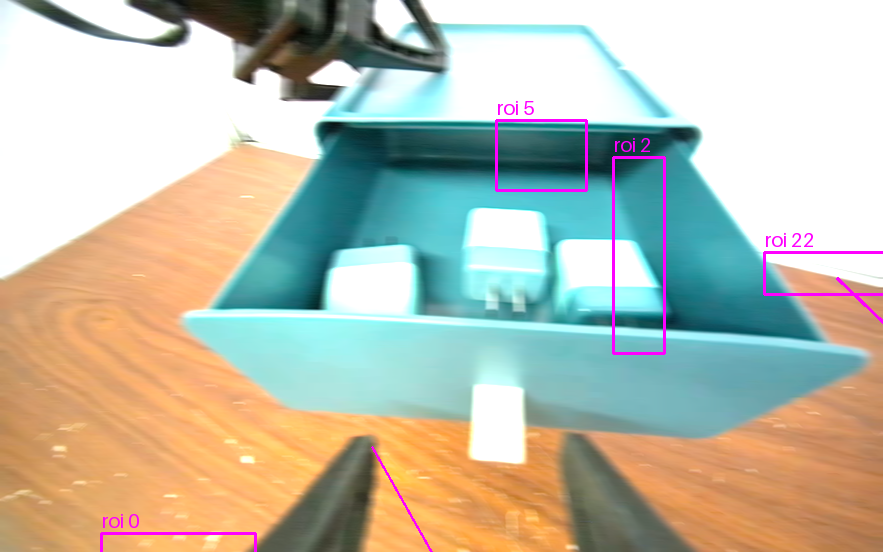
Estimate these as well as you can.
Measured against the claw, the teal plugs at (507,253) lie right.
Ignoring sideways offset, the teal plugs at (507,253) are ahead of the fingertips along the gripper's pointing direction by 8.1cm.
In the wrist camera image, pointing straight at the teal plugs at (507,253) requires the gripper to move up.
